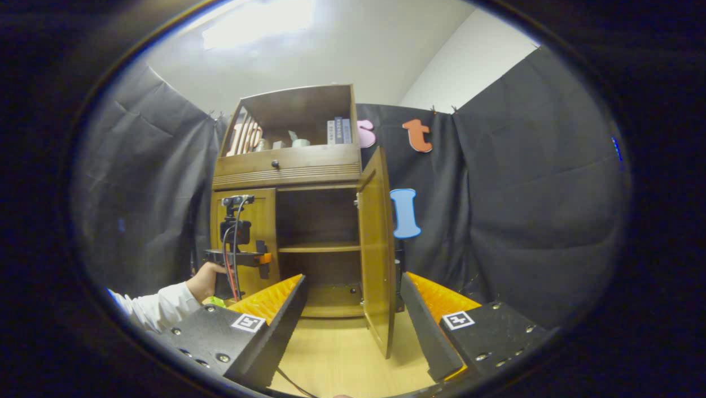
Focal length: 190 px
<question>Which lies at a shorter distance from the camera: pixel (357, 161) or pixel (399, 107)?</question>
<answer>Pixel (357, 161).</answer>
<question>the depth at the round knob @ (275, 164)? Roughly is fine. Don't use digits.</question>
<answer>Fifty-six centimetres.</answer>
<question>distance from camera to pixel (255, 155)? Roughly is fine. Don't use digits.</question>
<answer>Fifty-nine centimetres.</answer>
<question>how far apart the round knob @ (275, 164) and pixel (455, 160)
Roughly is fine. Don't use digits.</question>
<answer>One hundred six centimetres.</answer>
